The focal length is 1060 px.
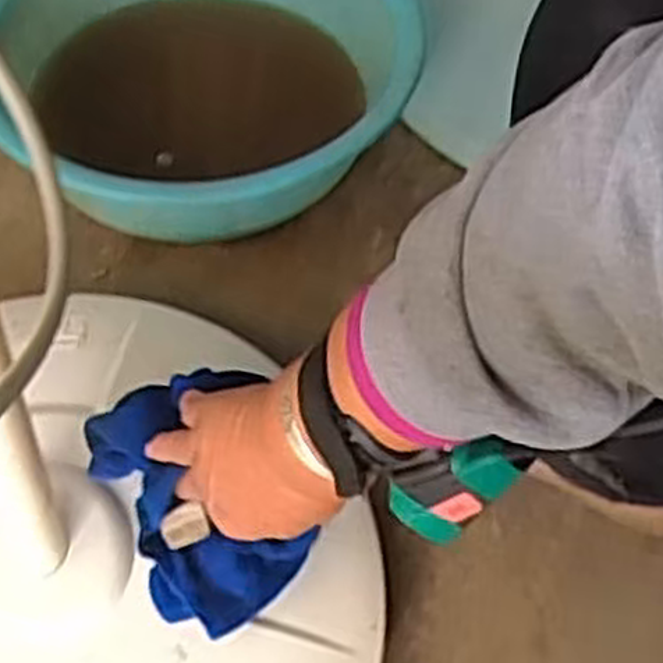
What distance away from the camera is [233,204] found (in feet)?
2.564

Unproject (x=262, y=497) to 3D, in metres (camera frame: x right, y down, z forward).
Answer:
(-0.036, 0.083, 0.552)

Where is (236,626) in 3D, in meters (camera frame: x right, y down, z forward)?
(-0.058, 0.170, 0.647)

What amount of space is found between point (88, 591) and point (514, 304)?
401mm

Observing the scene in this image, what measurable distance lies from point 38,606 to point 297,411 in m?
0.261

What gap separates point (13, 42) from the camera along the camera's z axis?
3.123ft

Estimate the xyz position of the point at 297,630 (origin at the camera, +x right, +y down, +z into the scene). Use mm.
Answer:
(-23, 177, 671)

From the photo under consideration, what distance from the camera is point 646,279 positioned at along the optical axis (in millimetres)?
313

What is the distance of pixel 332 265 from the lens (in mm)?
892

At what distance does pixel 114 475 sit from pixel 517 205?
1.328 feet

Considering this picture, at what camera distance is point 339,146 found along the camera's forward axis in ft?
2.605

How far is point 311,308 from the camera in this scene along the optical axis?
2.819ft

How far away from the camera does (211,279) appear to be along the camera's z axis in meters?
0.872

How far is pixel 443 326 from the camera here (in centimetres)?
37.9

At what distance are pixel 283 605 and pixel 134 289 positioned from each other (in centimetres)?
29.9

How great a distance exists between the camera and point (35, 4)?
3.094 ft

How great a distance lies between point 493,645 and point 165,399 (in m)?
0.264
